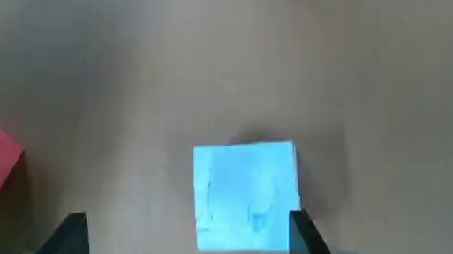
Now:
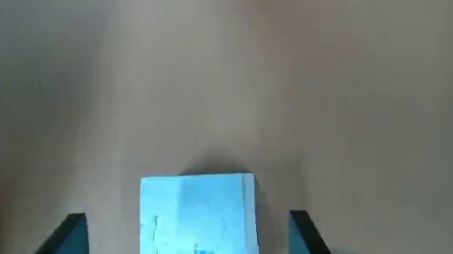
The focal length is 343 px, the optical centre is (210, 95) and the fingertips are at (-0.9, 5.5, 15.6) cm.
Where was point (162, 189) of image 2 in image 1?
[212, 158]
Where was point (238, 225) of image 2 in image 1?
[287, 189]
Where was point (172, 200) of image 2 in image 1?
[223, 168]
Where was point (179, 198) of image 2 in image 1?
[229, 166]
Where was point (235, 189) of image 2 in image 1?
[283, 156]
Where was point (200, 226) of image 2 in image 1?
[250, 191]
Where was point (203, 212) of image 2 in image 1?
[253, 178]
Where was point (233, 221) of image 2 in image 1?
[282, 186]
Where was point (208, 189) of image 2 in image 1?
[257, 157]
